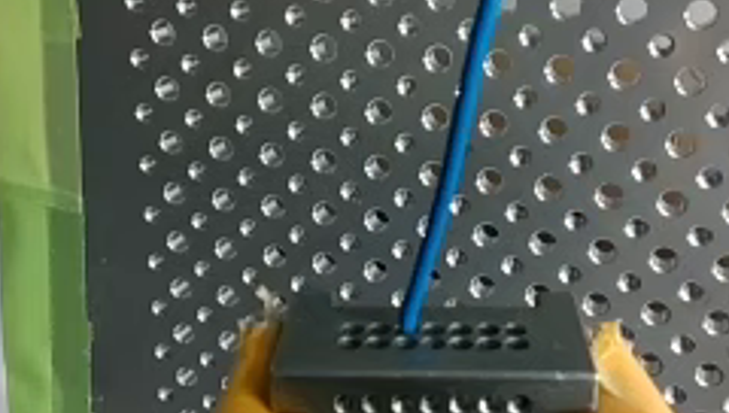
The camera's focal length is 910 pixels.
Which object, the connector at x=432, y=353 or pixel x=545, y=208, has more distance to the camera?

Pixel x=545, y=208.

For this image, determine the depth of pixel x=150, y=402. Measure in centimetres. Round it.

39 cm.

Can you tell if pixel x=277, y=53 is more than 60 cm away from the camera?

No.

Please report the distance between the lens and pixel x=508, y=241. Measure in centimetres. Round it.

31 cm.

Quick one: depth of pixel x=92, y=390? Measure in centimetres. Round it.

40 cm.

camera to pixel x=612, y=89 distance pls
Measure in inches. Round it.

11 in.

